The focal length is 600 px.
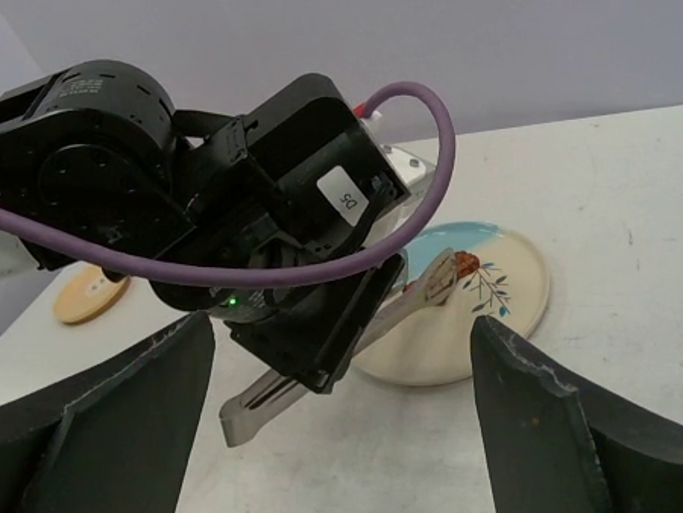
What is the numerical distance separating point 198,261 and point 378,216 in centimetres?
8.2

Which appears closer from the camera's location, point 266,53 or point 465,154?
point 465,154

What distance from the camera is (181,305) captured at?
10.84 inches

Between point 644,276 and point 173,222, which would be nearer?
point 173,222

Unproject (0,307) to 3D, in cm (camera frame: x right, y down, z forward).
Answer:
(-52.3, 7.9, 92.6)

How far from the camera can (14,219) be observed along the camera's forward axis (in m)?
0.218

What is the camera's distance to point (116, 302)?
810mm

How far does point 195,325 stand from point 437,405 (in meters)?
0.374

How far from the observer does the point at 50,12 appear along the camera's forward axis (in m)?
0.921

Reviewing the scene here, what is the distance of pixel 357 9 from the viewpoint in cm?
74.5

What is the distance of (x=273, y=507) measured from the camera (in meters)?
0.466

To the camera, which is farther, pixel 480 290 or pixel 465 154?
pixel 465 154

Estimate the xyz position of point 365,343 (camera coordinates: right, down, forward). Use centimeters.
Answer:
(1.9, 7.1, 48.0)

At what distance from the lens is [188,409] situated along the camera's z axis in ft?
0.434

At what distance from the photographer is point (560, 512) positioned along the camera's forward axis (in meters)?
0.082

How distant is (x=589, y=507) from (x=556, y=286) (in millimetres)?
485

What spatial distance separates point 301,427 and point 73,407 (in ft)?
1.477

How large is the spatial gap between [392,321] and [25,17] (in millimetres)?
819

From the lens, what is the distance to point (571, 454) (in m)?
0.077

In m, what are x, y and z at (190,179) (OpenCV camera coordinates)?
(-0.065, -0.033, 0.259)

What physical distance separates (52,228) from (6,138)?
3.5 cm

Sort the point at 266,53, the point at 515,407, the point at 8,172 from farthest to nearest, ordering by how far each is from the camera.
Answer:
the point at 266,53 → the point at 8,172 → the point at 515,407

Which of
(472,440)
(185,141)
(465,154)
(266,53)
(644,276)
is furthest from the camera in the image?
(266,53)
